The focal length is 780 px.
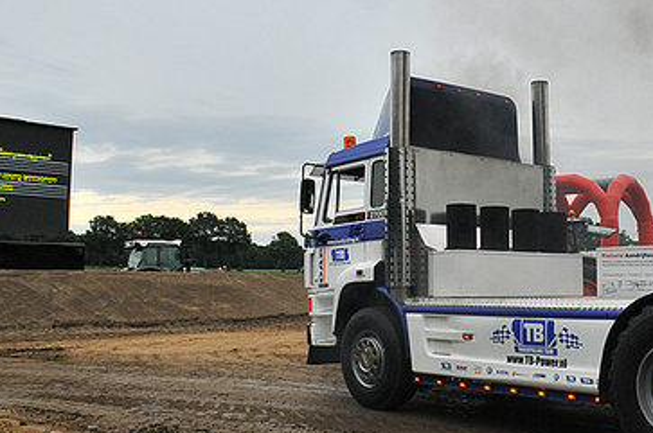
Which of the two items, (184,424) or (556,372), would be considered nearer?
(556,372)

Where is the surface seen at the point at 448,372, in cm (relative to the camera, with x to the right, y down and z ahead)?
(121, 154, 771)

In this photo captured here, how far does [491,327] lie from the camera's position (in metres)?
7.22

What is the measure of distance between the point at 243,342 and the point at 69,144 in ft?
45.3

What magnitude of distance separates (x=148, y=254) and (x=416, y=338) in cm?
3447

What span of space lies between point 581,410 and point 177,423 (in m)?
4.37

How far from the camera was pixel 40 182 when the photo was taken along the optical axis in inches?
1076

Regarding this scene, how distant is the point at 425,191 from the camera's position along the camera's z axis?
8.87 m

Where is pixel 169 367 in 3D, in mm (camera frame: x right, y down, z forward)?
(-2401, 2343, 12736)

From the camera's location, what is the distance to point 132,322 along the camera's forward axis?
23.8 meters

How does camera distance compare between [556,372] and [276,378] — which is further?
[276,378]

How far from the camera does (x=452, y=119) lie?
946 cm

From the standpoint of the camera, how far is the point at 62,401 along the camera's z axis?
367 inches

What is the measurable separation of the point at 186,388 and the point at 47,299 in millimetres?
15287

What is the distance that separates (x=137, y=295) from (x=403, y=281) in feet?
63.4

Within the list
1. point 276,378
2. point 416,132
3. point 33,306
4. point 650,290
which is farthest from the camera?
point 33,306

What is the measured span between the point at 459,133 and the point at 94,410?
512 centimetres

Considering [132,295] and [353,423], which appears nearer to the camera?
[353,423]

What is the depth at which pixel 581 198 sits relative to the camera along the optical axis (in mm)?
16304

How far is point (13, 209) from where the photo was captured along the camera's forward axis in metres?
26.7

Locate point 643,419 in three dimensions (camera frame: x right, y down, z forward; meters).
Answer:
(2.31, 1.49, 5.59)

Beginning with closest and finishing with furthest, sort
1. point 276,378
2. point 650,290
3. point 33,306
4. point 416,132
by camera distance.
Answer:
point 650,290, point 416,132, point 276,378, point 33,306

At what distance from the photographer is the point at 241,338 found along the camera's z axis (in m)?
18.4
